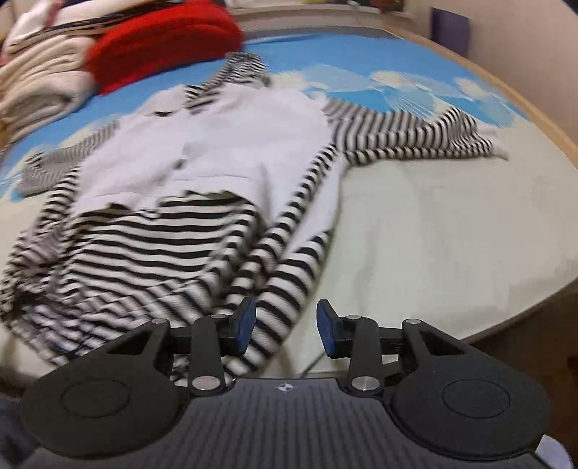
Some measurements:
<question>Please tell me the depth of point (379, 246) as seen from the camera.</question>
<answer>27.9 cm</answer>
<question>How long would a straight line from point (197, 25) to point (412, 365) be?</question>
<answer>99.1 cm</answer>
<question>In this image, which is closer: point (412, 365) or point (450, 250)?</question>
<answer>point (412, 365)</answer>
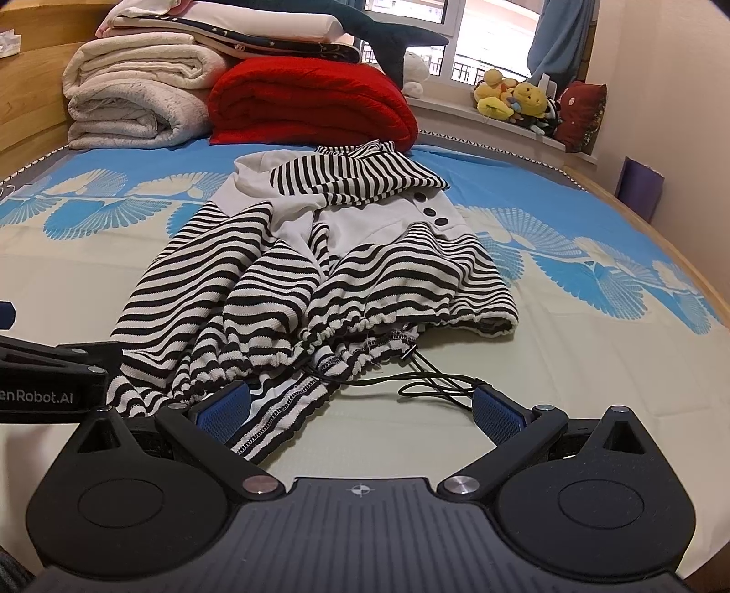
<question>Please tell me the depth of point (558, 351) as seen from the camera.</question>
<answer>32.9 cm</answer>
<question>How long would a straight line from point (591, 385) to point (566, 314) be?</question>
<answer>12.6 cm</answer>
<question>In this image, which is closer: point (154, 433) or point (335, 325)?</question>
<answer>point (154, 433)</answer>
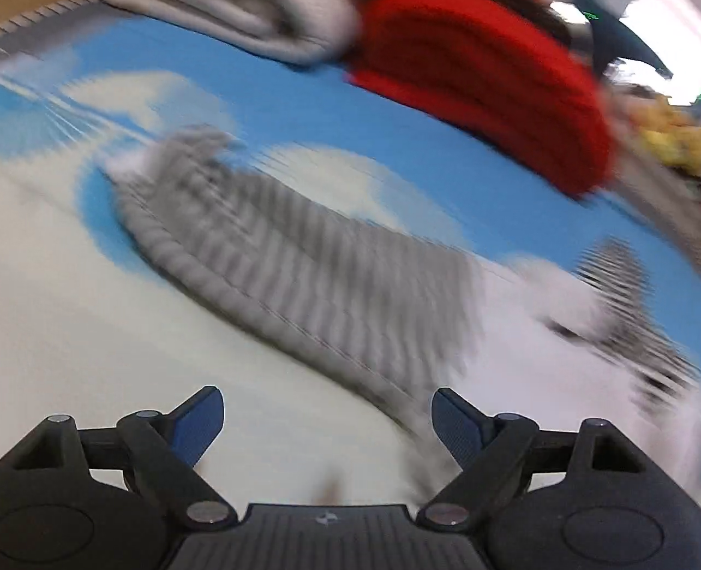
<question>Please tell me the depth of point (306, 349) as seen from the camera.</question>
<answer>28.5 cm</answer>
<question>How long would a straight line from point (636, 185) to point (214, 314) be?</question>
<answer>140.7 cm</answer>
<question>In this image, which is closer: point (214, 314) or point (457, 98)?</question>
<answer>point (214, 314)</answer>
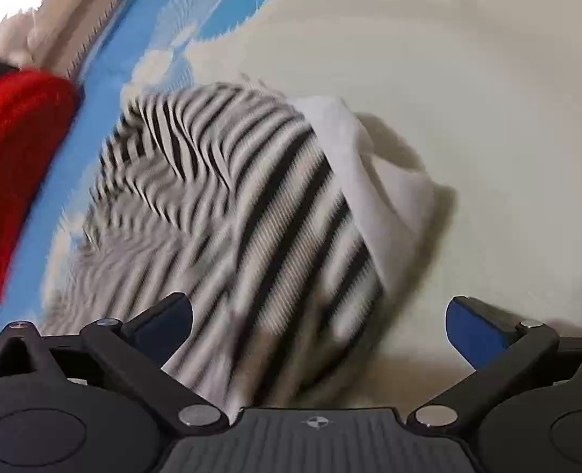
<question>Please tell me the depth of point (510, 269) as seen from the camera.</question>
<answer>14.0 cm</answer>
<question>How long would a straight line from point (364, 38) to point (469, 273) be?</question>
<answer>17.0 cm</answer>
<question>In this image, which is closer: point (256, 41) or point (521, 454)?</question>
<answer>point (521, 454)</answer>
